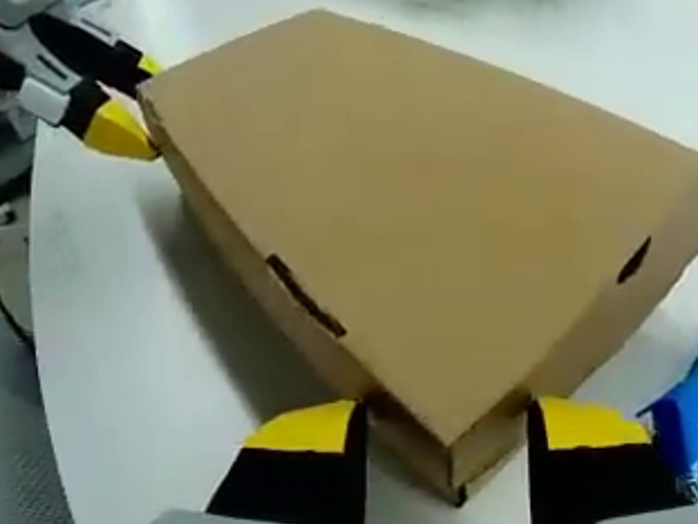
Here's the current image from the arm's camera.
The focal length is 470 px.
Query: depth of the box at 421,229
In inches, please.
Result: 5.6
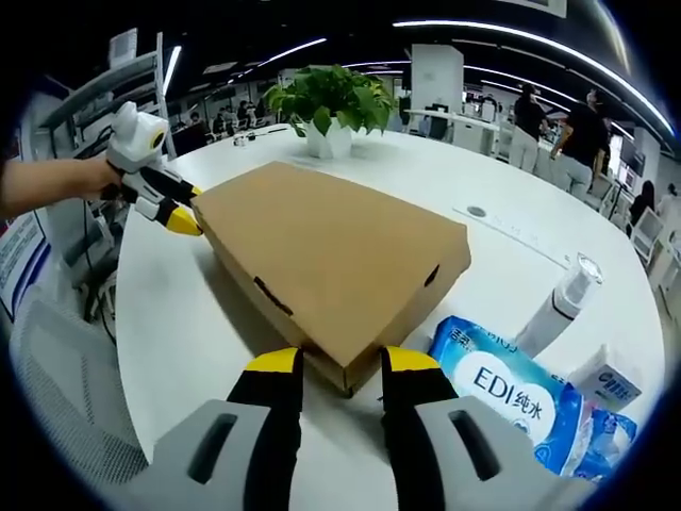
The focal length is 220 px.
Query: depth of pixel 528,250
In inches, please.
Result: 10.9
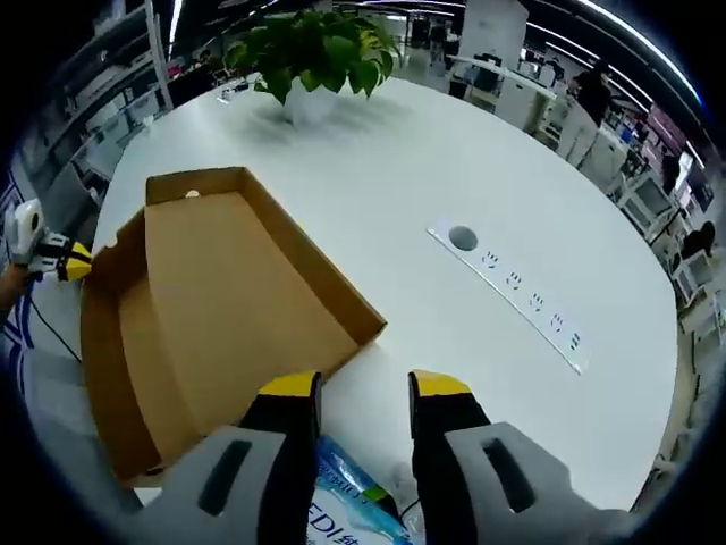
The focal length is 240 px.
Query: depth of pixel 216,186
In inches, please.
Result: 11.0
